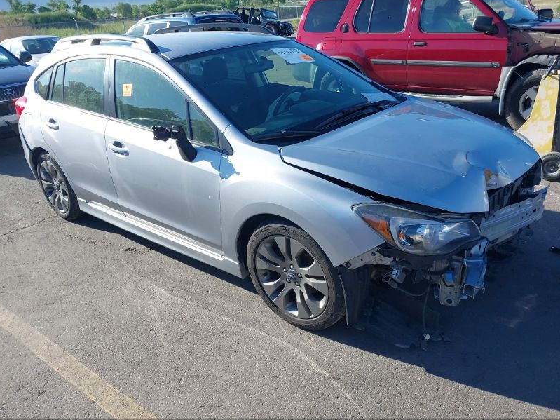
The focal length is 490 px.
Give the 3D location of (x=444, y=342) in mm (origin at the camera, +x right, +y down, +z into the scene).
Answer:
(1020, 823, 3062)

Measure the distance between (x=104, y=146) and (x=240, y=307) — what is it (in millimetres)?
1740

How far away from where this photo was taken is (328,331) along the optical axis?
3256 mm

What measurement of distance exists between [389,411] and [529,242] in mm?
2209

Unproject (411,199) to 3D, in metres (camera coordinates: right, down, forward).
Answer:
(0.72, -0.06, 2.69)

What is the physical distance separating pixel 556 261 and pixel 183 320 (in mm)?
2847

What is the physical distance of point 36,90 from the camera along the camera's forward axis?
195 inches

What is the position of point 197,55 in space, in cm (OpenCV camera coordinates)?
(-63, -118, 375)

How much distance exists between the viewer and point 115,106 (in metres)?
3.99

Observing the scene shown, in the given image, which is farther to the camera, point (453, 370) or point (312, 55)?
point (312, 55)

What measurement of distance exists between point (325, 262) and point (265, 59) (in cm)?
200

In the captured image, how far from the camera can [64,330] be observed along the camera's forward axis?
3503 millimetres

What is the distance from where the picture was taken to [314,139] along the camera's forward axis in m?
3.24

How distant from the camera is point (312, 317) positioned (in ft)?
10.4

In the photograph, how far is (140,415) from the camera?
9.00 feet

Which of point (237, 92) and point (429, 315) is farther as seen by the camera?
point (237, 92)

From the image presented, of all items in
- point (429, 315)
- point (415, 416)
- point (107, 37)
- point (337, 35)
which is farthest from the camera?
point (337, 35)

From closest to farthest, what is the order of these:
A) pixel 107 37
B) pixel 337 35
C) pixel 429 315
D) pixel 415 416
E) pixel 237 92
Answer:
pixel 415 416 → pixel 429 315 → pixel 237 92 → pixel 107 37 → pixel 337 35

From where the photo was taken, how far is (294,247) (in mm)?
3045

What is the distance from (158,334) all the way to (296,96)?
2.05 meters

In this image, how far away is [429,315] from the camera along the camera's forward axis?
305 cm

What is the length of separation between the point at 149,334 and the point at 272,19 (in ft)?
75.1
